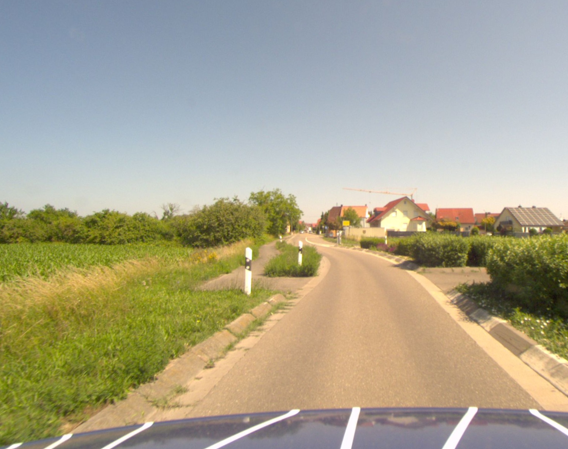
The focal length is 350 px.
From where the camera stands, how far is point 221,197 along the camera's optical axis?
169ft

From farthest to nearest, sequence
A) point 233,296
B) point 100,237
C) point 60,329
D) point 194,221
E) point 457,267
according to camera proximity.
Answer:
point 100,237
point 194,221
point 457,267
point 233,296
point 60,329

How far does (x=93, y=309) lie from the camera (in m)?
6.17

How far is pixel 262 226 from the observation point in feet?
156

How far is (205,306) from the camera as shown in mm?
7323

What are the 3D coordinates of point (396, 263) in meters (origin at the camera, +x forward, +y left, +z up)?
(16.79, -5.79, -1.95)

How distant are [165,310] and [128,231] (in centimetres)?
5000

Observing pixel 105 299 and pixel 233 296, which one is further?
pixel 233 296

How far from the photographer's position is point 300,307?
25.8ft

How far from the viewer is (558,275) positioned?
4.49 m

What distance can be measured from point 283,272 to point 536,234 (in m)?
72.5

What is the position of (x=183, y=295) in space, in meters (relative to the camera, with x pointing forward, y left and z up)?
(8.66, 2.21, -1.65)

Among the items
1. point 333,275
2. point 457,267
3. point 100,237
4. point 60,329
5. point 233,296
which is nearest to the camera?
point 60,329

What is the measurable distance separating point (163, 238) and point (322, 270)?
4249cm

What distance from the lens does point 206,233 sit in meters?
47.9

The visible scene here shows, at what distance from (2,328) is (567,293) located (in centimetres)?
744

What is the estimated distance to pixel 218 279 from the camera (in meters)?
13.6

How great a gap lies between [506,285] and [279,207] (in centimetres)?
6405

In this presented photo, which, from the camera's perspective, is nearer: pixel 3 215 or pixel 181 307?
pixel 181 307

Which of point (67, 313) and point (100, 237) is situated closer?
point (67, 313)

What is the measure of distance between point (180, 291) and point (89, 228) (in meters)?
51.9

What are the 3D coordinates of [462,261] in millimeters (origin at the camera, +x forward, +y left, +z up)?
(11770, -6670, -1367)

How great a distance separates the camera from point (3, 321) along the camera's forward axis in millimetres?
5726
